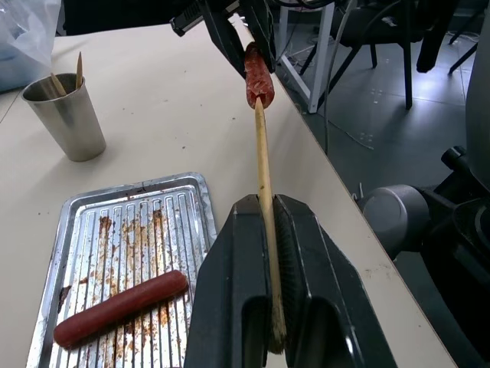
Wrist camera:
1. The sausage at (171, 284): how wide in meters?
0.016
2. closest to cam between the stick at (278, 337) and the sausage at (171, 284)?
stick
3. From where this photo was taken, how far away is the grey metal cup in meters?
0.324
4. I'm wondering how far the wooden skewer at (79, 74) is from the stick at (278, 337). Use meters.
0.347
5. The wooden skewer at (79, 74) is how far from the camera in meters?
0.323
